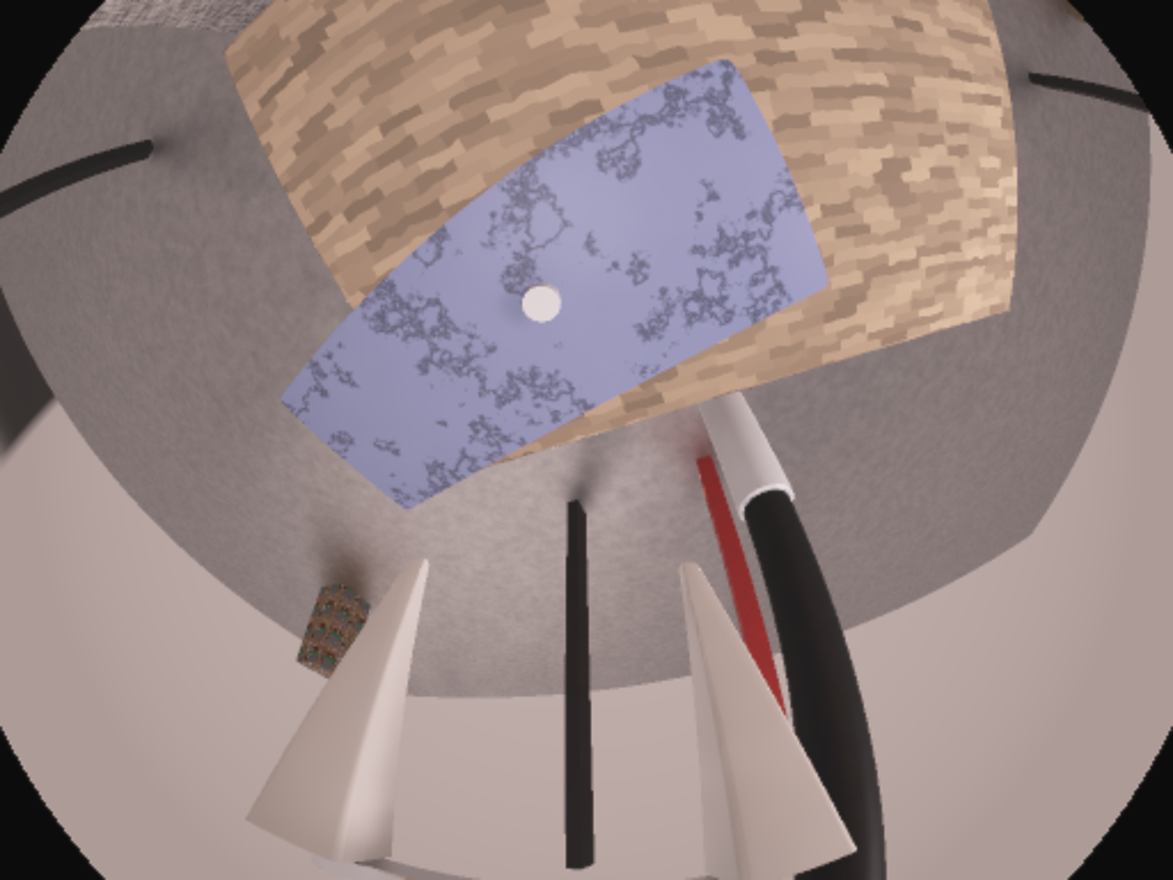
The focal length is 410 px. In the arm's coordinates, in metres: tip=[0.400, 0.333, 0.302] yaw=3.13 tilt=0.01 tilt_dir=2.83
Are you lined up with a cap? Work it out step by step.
Cap: pixel (541, 301)
Going straight down, the gripper lands at: (568, 279)
Error right in the image: about -0.025 m
Error up in the image: about -0.017 m
Image right, in the arm's axes = (cos(yaw), sin(yaw)) = (cos(3.13), sin(3.13)) = (-1.000, 0.012)
Image up, in the arm's axes = (-sin(yaw), cos(yaw)) = (-0.012, -1.000)
Move = error right * image right + error up * image up = -0.025 * (-1.000, 0.012) + (-0.017) * (-0.012, -1.000) = (0.025, 0.017) m
Target = tip + move = (0.400, 0.333) + (0.025, 0.017) = (0.425, 0.350) m
Length of the move = sqrt(0.025^2 + 0.017^2) = 0.030 m
Lined up (within 0.02 m)? 0.030 >= 0.02, so no
